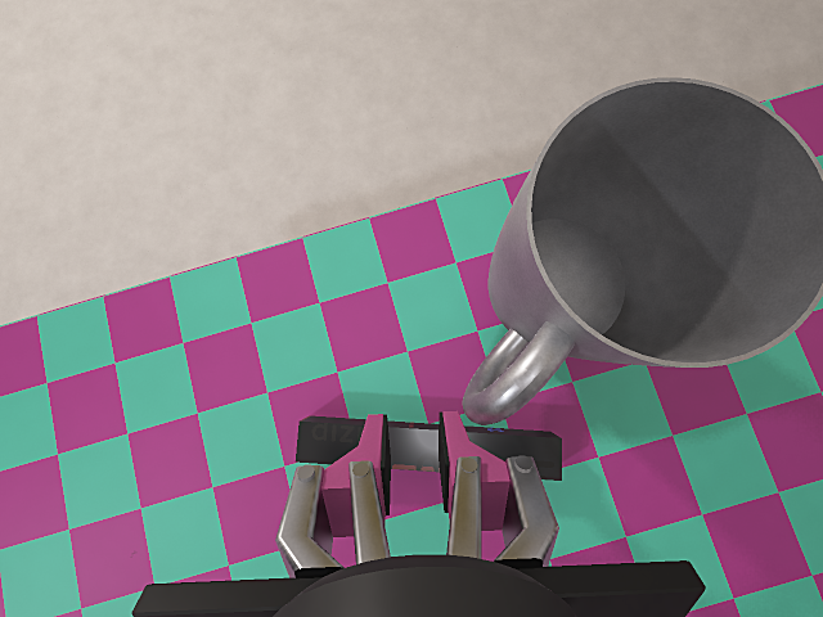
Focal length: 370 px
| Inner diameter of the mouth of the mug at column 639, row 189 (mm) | 70 mm |
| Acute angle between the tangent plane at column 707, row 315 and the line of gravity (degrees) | 2° |
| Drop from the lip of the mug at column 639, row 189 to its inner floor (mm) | 81 mm |
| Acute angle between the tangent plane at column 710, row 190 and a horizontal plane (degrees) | 88° |
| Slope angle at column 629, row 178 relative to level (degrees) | 87° |
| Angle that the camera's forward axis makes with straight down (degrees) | 8° |
